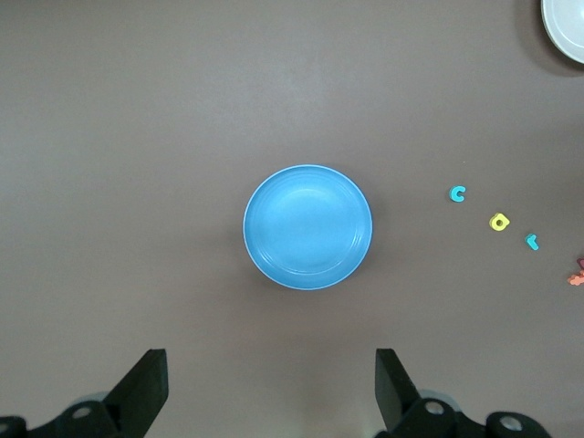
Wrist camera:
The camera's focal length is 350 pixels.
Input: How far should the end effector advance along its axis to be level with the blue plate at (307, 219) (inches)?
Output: 15.6 in.
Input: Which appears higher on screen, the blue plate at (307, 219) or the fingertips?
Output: The blue plate at (307, 219).
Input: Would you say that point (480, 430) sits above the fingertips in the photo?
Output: No.
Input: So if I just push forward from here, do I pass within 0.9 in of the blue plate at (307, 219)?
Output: No.
